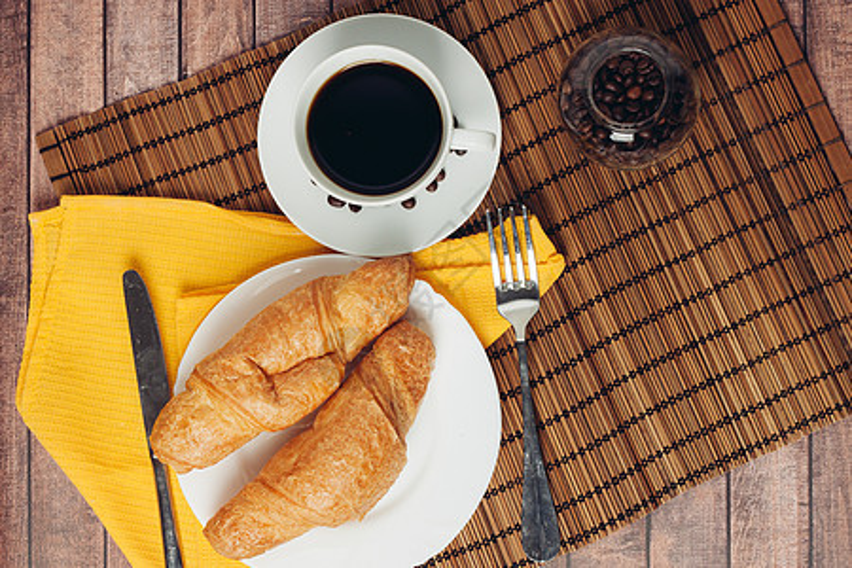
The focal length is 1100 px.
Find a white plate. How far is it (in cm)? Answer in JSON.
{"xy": [392, 216], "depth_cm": 61.4}
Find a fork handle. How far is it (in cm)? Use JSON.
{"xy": [534, 481], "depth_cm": 64.0}
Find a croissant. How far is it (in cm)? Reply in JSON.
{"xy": [281, 364], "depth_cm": 58.9}
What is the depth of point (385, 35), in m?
0.62
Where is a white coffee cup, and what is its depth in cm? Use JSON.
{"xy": [426, 78], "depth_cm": 58.5}
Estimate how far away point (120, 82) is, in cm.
67.1
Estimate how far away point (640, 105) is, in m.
0.60
